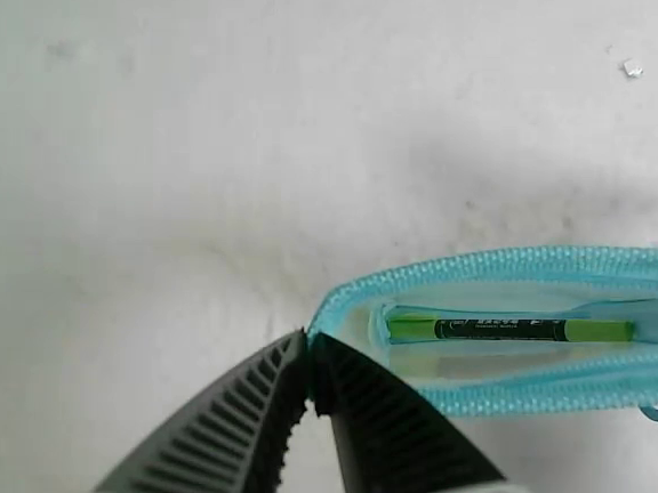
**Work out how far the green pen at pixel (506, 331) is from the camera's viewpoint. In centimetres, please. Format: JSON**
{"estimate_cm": 18.1}

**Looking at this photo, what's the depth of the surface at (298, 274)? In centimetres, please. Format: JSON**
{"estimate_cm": 29.6}

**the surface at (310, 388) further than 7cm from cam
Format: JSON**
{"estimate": true}

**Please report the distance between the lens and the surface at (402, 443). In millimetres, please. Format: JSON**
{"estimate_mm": 90}

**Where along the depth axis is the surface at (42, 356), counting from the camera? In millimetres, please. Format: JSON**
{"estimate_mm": 305}

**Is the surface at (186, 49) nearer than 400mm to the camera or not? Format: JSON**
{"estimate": true}

